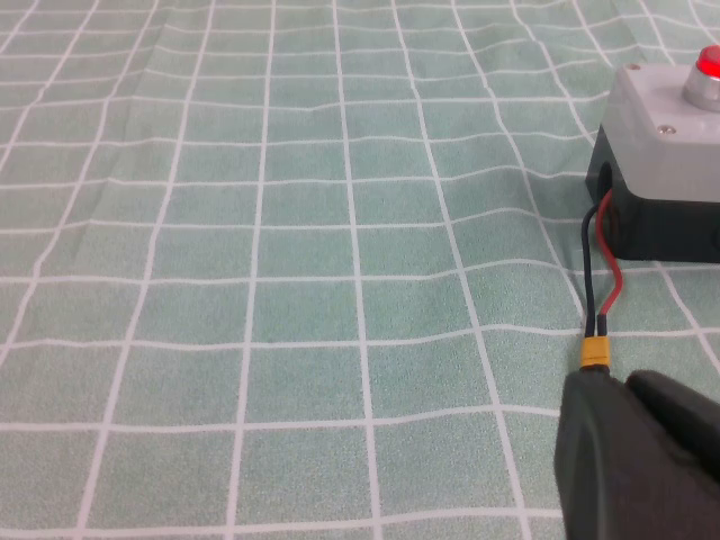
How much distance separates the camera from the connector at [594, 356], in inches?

About 10.8 in from the camera.

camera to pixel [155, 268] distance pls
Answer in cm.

It's roughly 34.7 cm from the lens.

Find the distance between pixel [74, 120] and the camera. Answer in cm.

Looks like 46.0 cm.

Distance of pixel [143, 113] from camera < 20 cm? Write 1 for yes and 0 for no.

0

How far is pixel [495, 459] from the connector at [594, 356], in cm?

I get 6.2 cm.

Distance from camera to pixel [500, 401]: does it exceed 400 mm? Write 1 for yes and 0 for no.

0

